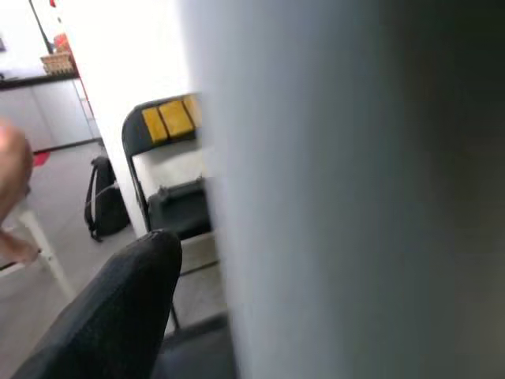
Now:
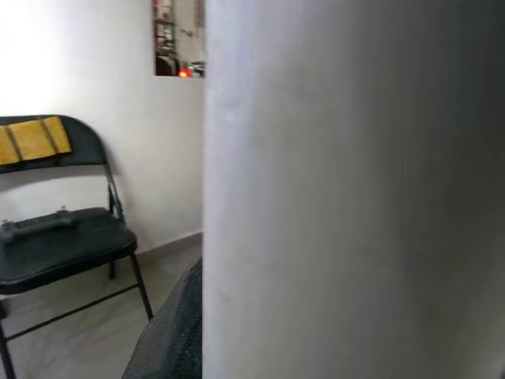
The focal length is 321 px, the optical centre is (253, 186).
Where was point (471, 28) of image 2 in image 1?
out of view
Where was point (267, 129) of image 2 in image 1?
out of view
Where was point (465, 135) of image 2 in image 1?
out of view
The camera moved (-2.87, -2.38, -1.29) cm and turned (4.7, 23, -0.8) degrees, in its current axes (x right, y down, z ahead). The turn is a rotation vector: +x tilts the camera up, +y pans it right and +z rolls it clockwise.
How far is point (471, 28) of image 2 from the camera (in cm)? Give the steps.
In image 1: out of view, so can't triangulate
Estimated depth ≈ 4.2 cm
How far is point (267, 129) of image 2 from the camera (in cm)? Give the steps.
In image 1: out of view, so can't triangulate
Estimated depth ≈ 4.6 cm
